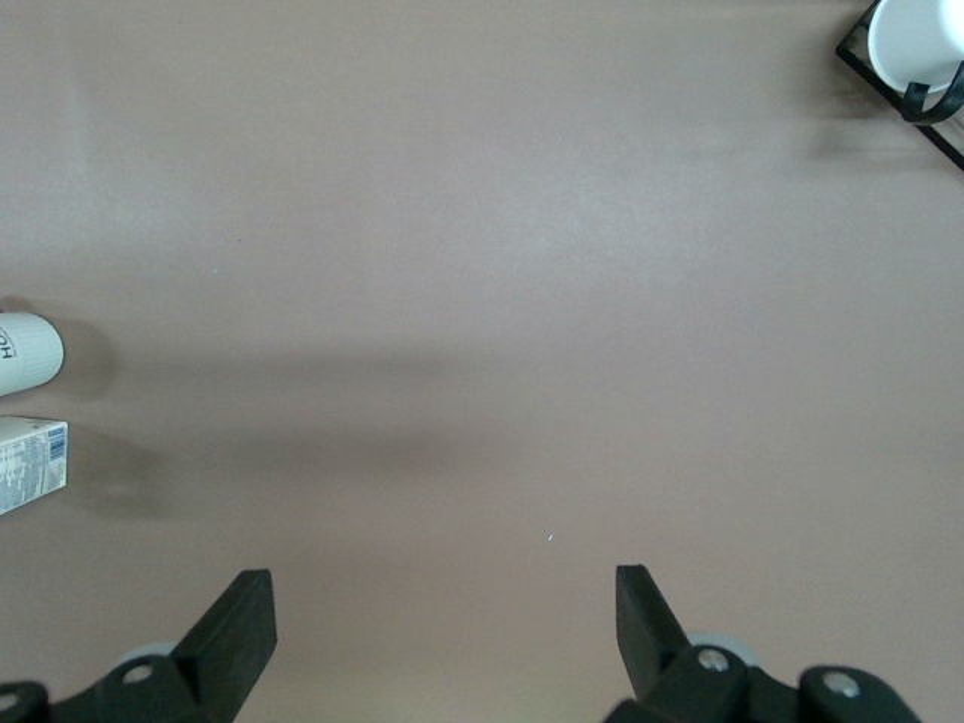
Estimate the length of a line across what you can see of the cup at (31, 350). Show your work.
Actual size: about 7.3 cm
Edge pixels: (31, 314), (31, 387)
Size in the image = 387 - 314 = 73 px
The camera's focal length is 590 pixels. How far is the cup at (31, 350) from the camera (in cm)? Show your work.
Distance from the camera = focal length * actual size / size in the image = 590 * 7.3 / 73 = 59.0 cm
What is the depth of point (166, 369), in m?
0.595
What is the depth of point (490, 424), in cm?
59.7
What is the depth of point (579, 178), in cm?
55.8
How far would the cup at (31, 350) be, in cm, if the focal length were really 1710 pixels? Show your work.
Distance from the camera = focal length * actual size / size in the image = 1710 * 7.3 / 73 = 171.0 cm
